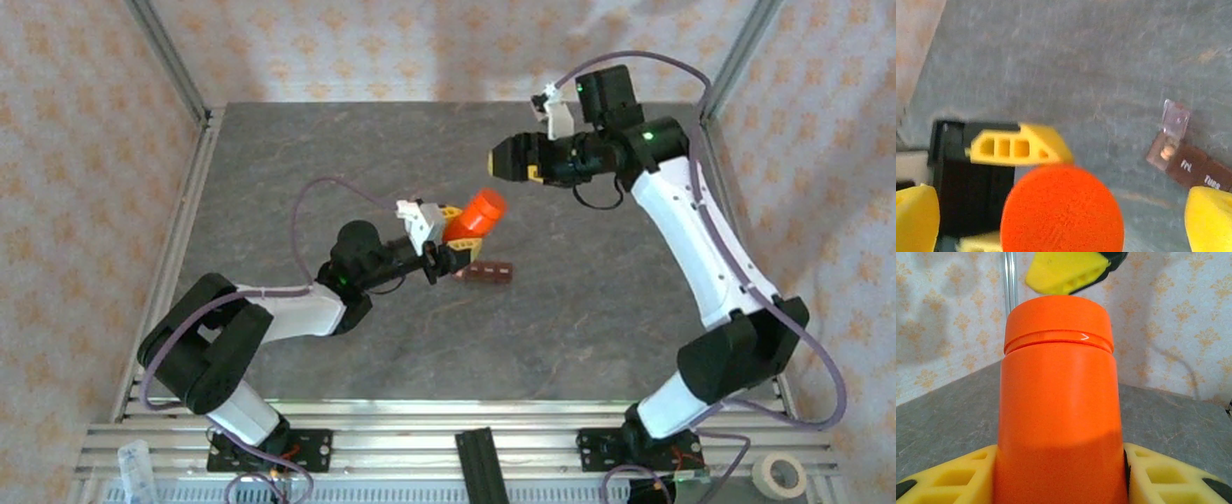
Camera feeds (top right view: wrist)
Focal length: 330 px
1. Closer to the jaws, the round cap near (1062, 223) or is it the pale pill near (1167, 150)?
the round cap
